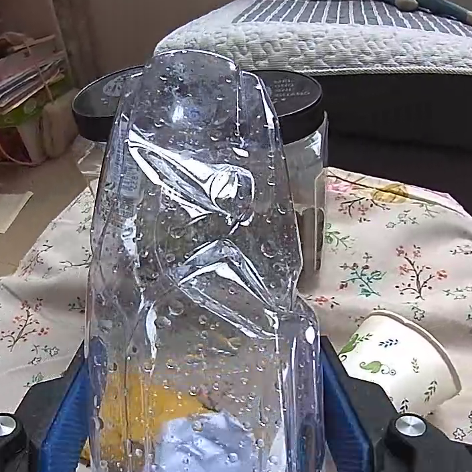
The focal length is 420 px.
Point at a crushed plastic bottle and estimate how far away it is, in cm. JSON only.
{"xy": [206, 433], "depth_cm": 8.3}
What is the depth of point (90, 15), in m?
1.161
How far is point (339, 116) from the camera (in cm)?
52.6
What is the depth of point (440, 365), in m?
0.215
